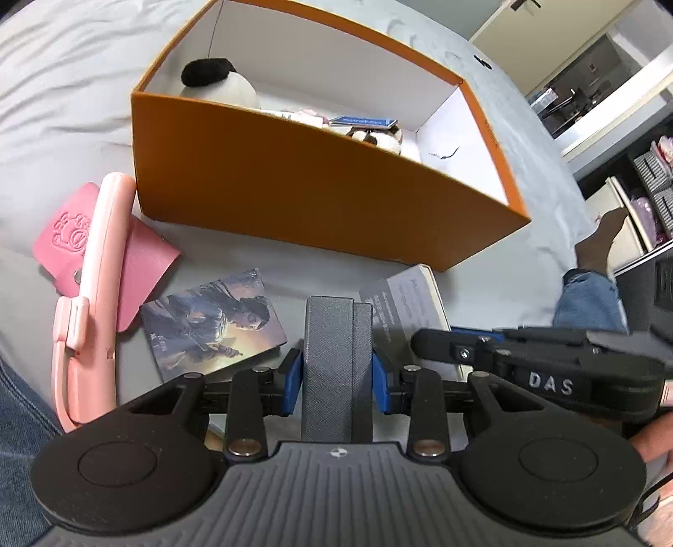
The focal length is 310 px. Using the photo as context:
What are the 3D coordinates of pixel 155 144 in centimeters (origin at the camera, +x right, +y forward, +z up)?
(-10.2, 14.2, 7.7)

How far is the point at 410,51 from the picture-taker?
27.4cm

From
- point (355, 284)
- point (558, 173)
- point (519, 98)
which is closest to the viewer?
point (355, 284)

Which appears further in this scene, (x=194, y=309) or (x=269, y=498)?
(x=194, y=309)

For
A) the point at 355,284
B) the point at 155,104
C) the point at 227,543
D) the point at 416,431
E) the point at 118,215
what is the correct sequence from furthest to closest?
1. the point at 355,284
2. the point at 118,215
3. the point at 155,104
4. the point at 416,431
5. the point at 227,543

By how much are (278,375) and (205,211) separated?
0.478ft

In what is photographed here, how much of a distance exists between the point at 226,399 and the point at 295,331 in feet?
0.453

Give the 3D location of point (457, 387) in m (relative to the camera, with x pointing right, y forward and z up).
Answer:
(0.039, 0.094, -0.034)

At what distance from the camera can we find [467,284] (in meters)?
0.336

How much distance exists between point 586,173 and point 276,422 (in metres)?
2.346

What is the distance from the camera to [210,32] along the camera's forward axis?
22.1 centimetres

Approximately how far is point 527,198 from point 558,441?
1.980ft

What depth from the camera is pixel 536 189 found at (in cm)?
57.6

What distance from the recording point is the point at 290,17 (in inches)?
9.08

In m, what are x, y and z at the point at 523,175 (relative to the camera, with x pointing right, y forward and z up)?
(0.394, 0.562, 0.230)

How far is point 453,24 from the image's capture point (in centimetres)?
140.2

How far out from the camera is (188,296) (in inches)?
7.31

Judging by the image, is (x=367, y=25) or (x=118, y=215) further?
(x=367, y=25)

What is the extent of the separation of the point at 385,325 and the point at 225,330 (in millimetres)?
106

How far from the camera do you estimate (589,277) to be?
0.407 meters

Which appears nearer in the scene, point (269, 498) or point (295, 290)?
point (269, 498)

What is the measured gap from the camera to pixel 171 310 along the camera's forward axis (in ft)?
0.587

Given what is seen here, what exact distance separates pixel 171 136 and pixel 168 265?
8.9cm
